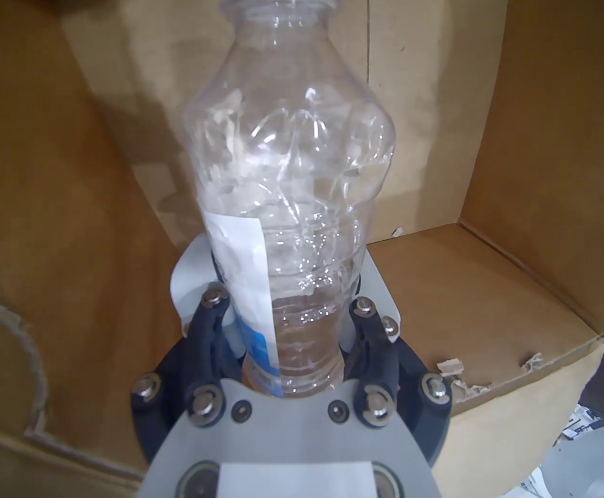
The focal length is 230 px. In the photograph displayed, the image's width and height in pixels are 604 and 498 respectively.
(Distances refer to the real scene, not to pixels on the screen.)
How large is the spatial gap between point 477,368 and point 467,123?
0.188m

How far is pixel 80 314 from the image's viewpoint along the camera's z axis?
0.088 m

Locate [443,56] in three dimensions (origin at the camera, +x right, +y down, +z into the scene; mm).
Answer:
(101, -136, 154)

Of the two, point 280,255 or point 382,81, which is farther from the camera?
point 382,81

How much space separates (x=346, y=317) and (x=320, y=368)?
0.030 metres

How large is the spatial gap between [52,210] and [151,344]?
3.40 inches

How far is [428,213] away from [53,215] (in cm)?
27.8

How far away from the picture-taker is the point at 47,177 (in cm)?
8.4

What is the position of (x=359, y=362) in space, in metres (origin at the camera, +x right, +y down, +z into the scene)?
(0.020, 0.040, 0.079)

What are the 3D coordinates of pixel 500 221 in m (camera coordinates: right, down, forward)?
(0.180, -0.025, 0.204)

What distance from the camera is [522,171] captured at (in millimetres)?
173

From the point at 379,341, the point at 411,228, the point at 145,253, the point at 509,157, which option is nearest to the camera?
the point at 379,341

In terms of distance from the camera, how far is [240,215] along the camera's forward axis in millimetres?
66

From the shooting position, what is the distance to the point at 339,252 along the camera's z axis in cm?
8.3

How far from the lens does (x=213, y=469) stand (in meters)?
0.045

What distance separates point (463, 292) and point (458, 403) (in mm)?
87

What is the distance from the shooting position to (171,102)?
5.23 inches

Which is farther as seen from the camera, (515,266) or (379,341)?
(515,266)

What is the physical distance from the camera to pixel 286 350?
9.3 cm

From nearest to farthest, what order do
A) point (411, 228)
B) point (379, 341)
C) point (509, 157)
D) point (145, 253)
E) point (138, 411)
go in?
point (138, 411) → point (379, 341) → point (145, 253) → point (509, 157) → point (411, 228)

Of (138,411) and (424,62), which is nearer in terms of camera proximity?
(138,411)

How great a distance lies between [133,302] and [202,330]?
7.5 cm

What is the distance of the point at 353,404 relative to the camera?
0.190 feet
